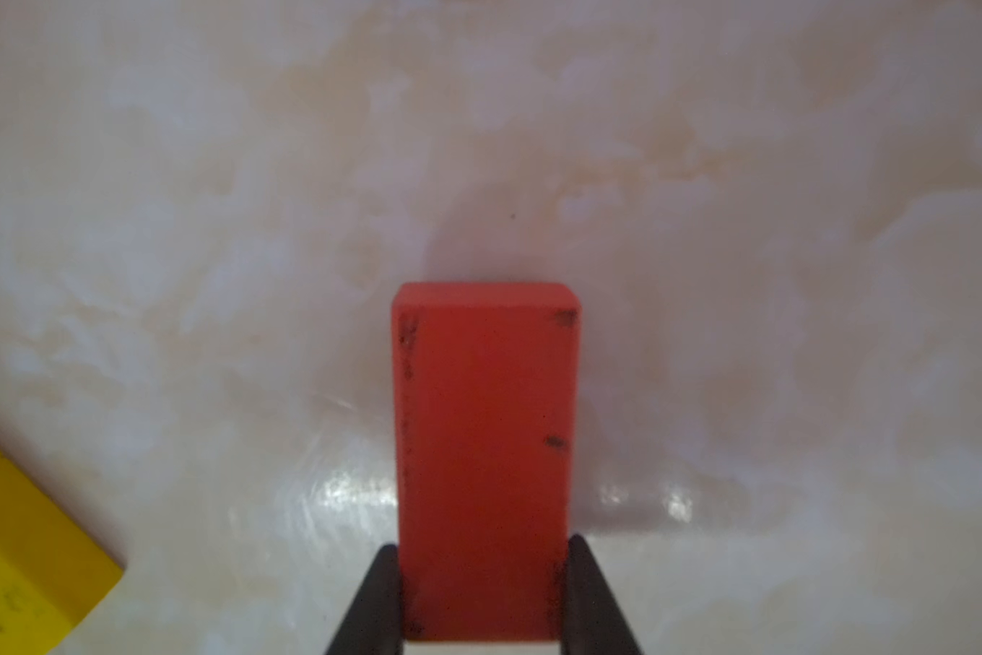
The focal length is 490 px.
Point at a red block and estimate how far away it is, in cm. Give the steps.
Location: (466, 515)
Edge pixels: (397, 462), (570, 462)
Size in the image = 570 − 397 = 173 px
Physical size ≈ 2.8 cm
Depth = focal length × physical size ÷ size in the image = 490 × 2.8 ÷ 173 = 7.9 cm
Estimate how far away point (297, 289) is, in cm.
9.6
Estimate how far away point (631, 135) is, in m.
0.084
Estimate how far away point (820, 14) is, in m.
0.078
